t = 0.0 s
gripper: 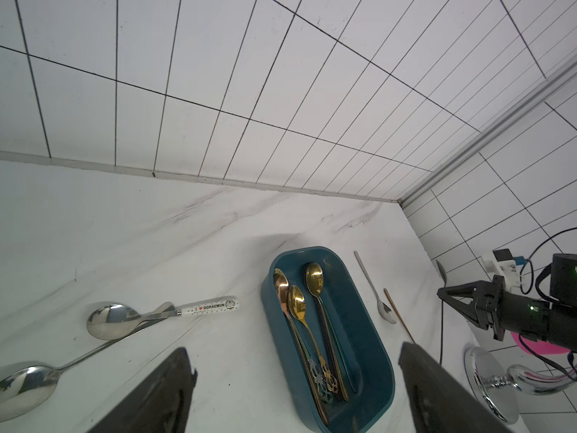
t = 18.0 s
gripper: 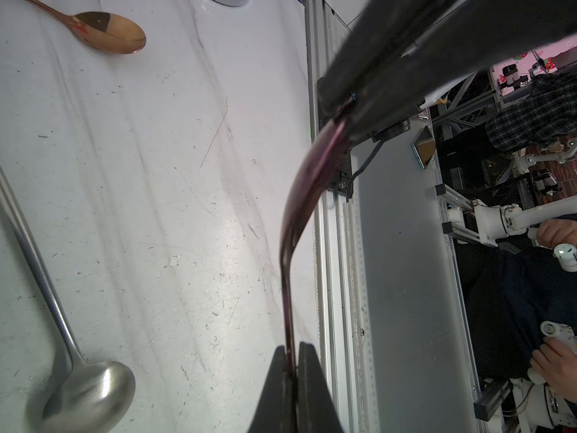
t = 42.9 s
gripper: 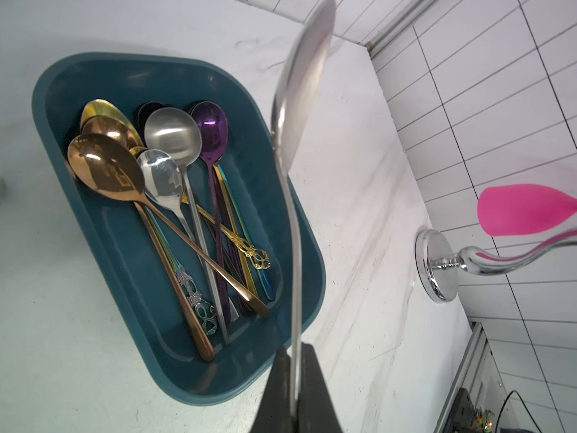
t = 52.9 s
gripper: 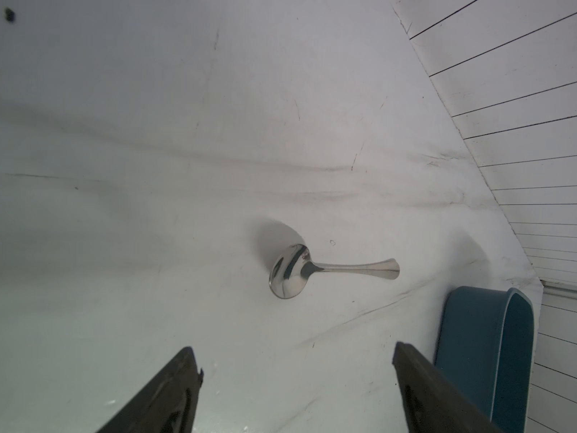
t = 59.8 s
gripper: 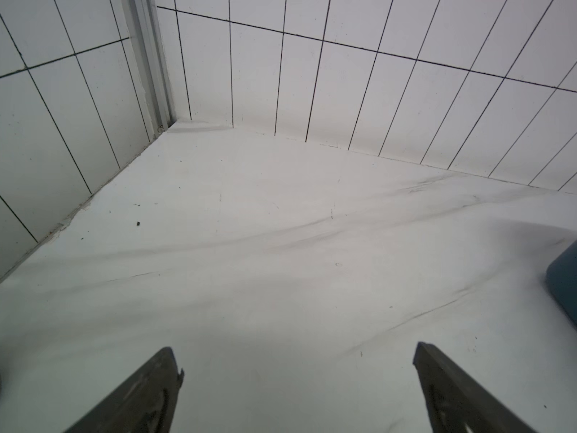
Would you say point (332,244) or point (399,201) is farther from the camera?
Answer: Point (399,201).
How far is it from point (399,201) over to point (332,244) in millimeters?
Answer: 133mm.
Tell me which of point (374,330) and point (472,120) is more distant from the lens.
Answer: Point (472,120).
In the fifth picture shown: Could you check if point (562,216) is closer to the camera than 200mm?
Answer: No.
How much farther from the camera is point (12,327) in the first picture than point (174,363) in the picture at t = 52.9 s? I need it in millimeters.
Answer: 162mm.
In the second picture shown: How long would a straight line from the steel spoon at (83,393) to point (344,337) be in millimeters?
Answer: 294mm.
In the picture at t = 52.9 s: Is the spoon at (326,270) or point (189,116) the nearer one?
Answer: Point (189,116).
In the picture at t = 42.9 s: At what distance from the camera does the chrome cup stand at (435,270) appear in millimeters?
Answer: 500mm.
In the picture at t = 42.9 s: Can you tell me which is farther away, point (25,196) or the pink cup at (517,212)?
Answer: The pink cup at (517,212).
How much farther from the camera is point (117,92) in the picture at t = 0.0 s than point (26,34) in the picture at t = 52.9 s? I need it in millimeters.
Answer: 218mm.
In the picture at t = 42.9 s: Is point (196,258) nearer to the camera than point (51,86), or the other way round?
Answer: Point (51,86).
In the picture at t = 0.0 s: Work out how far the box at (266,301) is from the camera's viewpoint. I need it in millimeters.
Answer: 376mm.
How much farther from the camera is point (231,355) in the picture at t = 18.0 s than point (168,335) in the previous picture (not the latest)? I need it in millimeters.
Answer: 105mm.
